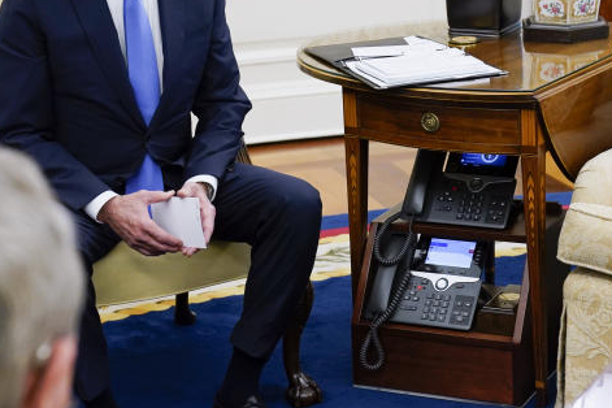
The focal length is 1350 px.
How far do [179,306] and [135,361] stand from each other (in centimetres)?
22

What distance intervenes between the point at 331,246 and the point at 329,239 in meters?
0.06

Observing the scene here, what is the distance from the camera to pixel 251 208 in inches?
107

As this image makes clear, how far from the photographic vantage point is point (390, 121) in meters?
2.83

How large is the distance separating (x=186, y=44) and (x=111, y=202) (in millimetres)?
388

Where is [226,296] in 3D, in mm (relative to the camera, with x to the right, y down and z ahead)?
(-206, 242, 3542)

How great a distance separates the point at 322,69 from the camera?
9.46 ft

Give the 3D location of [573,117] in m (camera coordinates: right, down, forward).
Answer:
(0.56, -0.18, 2.82)

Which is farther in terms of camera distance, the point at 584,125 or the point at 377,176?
the point at 377,176

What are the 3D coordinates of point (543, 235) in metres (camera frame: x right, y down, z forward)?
(0.49, 0.07, 2.78)

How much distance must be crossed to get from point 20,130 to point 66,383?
1.75 metres

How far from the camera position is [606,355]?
2.62 meters

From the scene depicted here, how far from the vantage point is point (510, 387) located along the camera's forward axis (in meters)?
2.83

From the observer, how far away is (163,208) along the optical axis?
2.64m

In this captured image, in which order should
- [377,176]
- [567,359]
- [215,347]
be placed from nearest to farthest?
1. [567,359]
2. [215,347]
3. [377,176]

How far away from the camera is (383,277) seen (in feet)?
9.66

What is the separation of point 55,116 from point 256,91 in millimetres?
2117

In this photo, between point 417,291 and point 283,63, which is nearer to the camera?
point 417,291

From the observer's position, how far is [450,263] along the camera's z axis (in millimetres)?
2941

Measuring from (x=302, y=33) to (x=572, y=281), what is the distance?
7.82 ft

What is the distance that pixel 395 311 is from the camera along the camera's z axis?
290cm

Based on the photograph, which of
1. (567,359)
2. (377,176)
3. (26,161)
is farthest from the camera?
(377,176)
